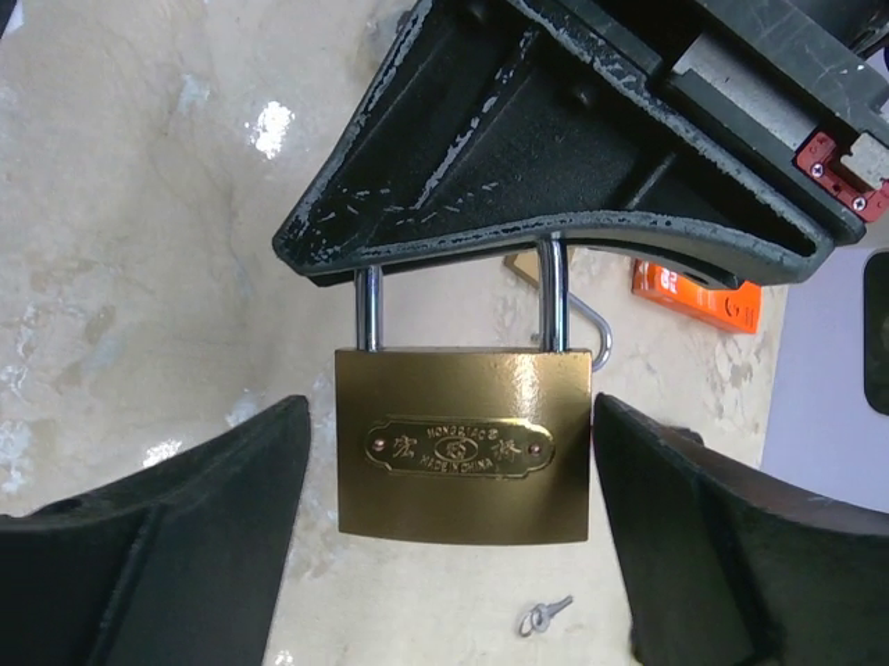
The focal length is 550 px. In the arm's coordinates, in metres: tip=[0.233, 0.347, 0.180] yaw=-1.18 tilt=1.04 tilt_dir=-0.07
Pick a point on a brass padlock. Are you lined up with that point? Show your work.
Brass padlock: at (464, 443)
Spot straight below the gripper: (450, 407)
Gap right in the image ≈ -0.005 m (as if seen from straight overhead; perspective puts the point's pixel right of the landing spot)
Gap up in the image ≈ -0.008 m
Image right, in the arm's axes = (cos(yaw), sin(yaw)) = (cos(-1.18), sin(-1.18)) = (0.381, -0.925)
Image up, in the arm's axes = (-sin(yaw), cos(yaw)) = (0.925, 0.381)
Move = gap right × image right + gap up × image up = -0.005 × (0.381, -0.925) + (-0.008) × (0.925, 0.381) = (-0.009, 0.002) m
Target = tip + move = (0.233, 0.347) + (-0.009, 0.002) = (0.224, 0.349) m
Distance to move = √((-0.009)² + 0.002²) = 0.009 m
Lined up (within 0.02 m)? 0.009 < 0.02, so yes
